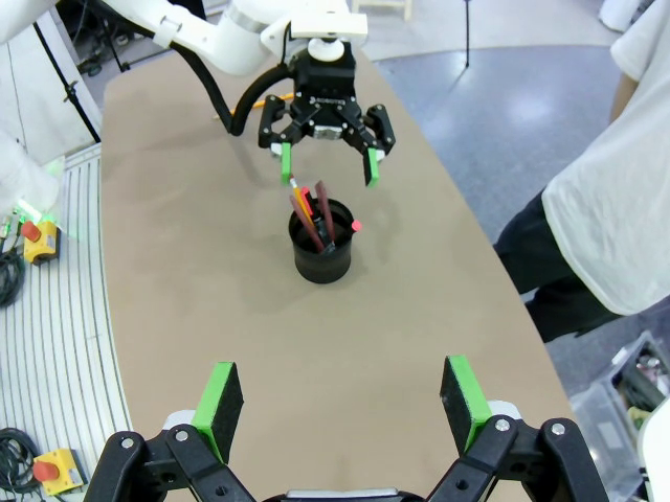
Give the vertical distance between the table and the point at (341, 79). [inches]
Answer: The point at (341, 79) is 9.6 inches above the table.
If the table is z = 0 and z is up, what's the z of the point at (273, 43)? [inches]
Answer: Relative to the table, the height of the point at (273, 43) is 10.0 inches.
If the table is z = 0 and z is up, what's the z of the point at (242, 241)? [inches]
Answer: Relative to the table, the height of the point at (242, 241) is 0.0 inches.
